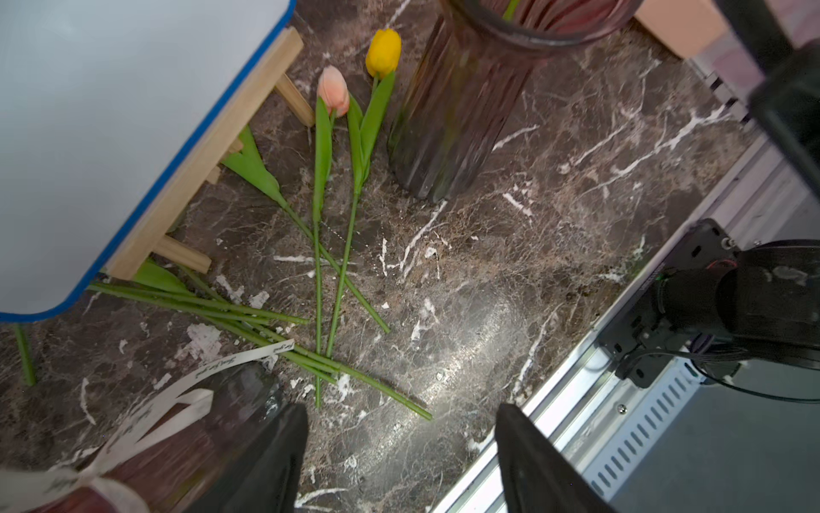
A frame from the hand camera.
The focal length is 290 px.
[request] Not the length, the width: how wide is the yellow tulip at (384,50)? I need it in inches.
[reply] 1.3 in
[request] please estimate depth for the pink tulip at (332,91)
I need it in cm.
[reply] 29.0 cm
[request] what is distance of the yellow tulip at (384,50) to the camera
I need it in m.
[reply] 0.303 m
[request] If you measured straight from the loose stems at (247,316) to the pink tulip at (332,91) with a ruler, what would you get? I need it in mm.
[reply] 230 mm
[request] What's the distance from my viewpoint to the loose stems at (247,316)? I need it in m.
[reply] 0.292 m
